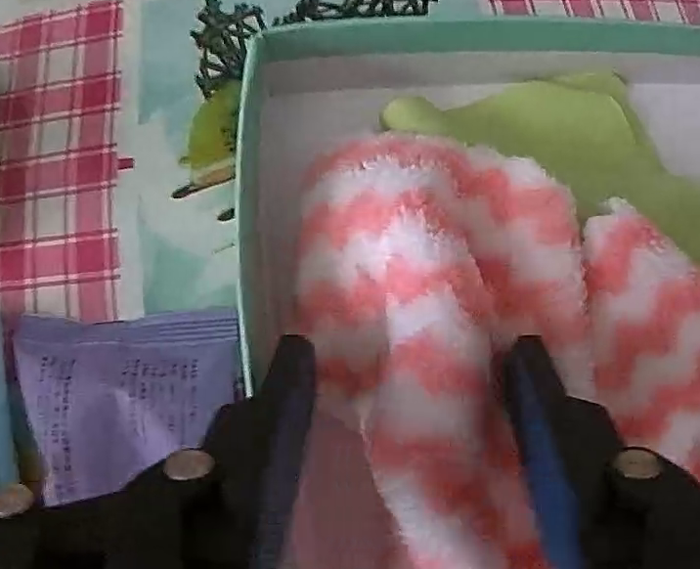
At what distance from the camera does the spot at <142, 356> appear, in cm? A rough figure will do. about 14 cm
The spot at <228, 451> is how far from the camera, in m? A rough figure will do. about 0.09 m
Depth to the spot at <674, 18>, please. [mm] about 186 mm
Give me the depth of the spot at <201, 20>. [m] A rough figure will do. about 0.17 m
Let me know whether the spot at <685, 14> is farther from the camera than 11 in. nope
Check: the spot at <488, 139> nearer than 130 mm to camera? nope
